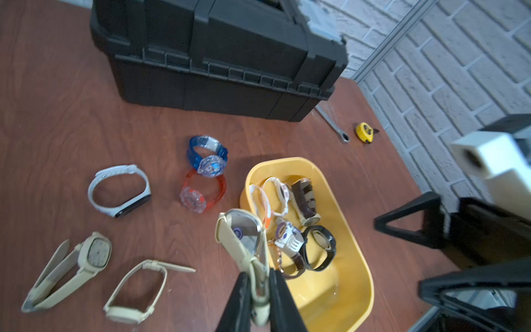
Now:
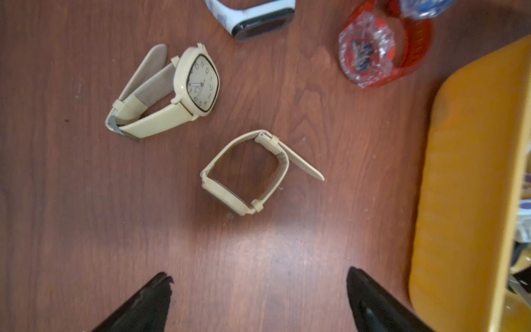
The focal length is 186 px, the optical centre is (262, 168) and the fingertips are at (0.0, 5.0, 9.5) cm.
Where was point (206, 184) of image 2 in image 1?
[109, 312]
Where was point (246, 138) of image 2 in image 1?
[135, 270]
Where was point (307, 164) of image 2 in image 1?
[181, 267]
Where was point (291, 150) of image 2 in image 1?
[168, 263]
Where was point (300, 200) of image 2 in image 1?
[185, 291]
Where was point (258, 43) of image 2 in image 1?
[133, 214]
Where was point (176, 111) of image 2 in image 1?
[80, 277]
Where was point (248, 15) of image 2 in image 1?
[123, 207]
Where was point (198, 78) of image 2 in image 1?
[95, 251]
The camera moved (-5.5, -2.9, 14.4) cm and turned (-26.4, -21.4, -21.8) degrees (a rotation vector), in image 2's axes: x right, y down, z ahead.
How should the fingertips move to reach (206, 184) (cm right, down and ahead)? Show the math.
In image 1: (109, 312)
Lens distortion: small, but non-square pixels can throw off triangulation
Depth by eye ≈ 12.6 cm
Right of the camera = (x − centre x) × depth / focal length = (206 − 262) × 12.6 / 186 = -3.8 cm
Down from the camera = (y − centre y) × depth / focal length = (184 − 168) × 12.6 / 186 = 1.1 cm
Offset = (right, down, depth) − fingertips = (-3.8, 1.1, 12.6) − (0.0, 5.0, 9.5) = (-3.8, -3.9, 3.1) cm
Would the fingertips close on that exact spot? no
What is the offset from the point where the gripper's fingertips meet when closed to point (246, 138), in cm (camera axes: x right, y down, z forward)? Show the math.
In image 1: (135, 270)
Lens distortion: small
Corrected for the turn = (135, 270) rotated by (26.4, 21.4, 21.8) degrees = (217, 139)
Disparity in x = 217 − 246 = -29 px
Pixels from centre = 217 − 262 = -45 px
Depth = (focal length × move right − pixels from centre × move ahead) / disparity = (186 × (-5.5) − (-45) × 14.4) / (-29) = (-1023 − (-648)) / (-29) = -375 / (-29) = 12.9 cm
Right of the camera ≈ -1.1 cm
Down from the camera ≈ -1.9 cm
Offset = (right, down, depth) − fingertips = (-1.1, -1.9, 12.9) − (0.0, 5.0, 9.5) = (-1.1, -6.9, 3.4) cm
Would the fingertips close on that exact spot? no
